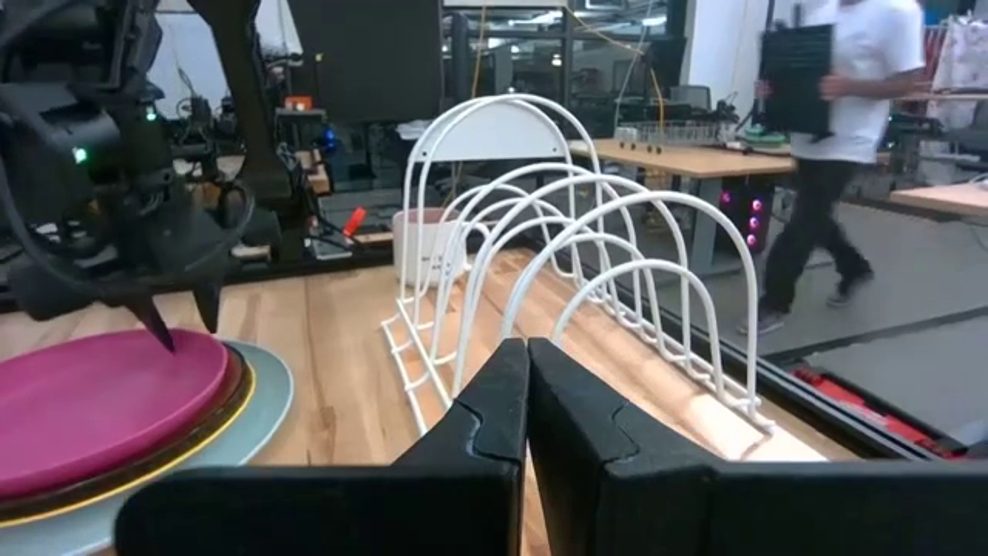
### Along the gripper's pointing direction, would the pink plate @ (101, 394) lie beyond a 0.1 meters advance? Reply YES or NO.
YES

### How far across, left or right, is the pink plate @ (101, 394) from the jaws, in m?
0.306 meters left

### Should the gripper go up or down in the onboard camera view so it's aimed squarely at the teal plate @ (73, 533)?
down

### How far in the gripper's pointing direction does the teal plate @ (73, 533) lie beyond the fingertips, in m?
around 0.108 meters

### Would you need to slide right to line up with the teal plate @ (73, 533)? Reply YES or NO.
NO

